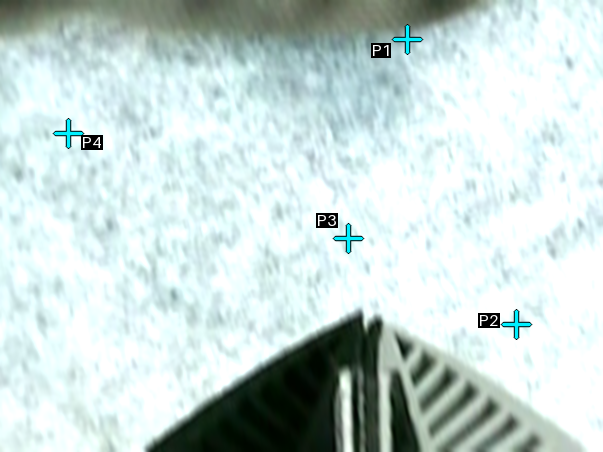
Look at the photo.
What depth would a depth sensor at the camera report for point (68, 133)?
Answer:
145 mm
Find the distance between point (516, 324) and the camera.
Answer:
154 mm
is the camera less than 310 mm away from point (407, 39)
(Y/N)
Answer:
Y
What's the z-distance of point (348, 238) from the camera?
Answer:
150 mm
